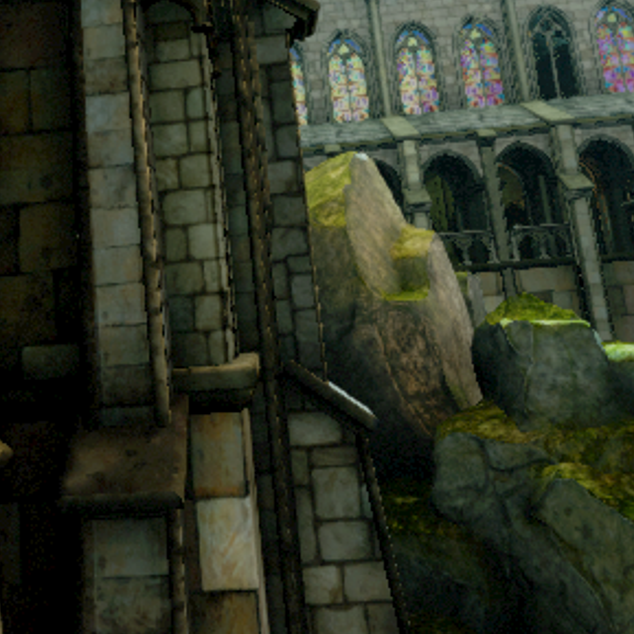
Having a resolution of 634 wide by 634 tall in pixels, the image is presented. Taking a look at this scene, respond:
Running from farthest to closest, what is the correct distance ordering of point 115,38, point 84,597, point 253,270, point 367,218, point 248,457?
point 367,218
point 253,270
point 248,457
point 115,38
point 84,597

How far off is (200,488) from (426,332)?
5484mm

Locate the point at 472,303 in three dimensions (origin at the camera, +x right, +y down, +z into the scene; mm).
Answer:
(2507, -333, 12853)

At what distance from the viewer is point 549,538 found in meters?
7.98

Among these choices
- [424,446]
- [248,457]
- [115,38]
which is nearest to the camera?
[115,38]

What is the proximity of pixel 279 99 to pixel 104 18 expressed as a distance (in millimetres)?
2492

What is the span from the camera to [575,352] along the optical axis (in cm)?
874

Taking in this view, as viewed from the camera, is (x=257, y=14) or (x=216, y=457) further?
(x=257, y=14)

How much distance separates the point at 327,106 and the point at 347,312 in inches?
942

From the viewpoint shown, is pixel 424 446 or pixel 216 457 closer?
pixel 216 457

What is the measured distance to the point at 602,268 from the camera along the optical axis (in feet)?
97.2

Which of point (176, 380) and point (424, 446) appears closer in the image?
point (176, 380)

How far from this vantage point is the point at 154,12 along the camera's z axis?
5.38 meters

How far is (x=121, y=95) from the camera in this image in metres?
4.99

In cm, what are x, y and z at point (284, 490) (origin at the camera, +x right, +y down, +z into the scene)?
(-38, 156, 700)

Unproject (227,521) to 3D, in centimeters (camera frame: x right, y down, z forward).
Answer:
(-70, 144, 541)

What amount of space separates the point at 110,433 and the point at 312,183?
8.30 m

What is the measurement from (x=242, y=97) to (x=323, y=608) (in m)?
4.90

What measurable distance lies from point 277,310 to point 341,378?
3488 mm

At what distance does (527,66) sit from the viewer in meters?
32.9

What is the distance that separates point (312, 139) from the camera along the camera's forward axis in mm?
30111

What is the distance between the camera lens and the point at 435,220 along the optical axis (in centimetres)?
4908

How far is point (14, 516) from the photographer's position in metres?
5.25
